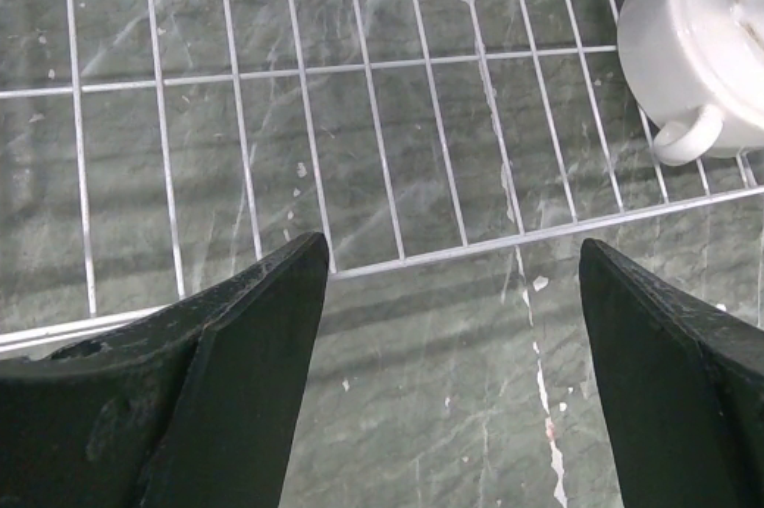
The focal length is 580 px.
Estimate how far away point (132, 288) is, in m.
0.232
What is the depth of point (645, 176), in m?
0.326
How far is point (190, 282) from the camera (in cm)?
24.0
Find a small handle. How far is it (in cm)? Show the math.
Pixel: (680, 146)
Opposite edges: (655, 153), (721, 122)
Span in the image = √((721 - 655)² + (153 - 122)²) = 73 px
Actual span ≈ 3.0 cm
Depth = focal length × actual span / span in the image = 580 × 3.0 / 73 = 23.8 cm
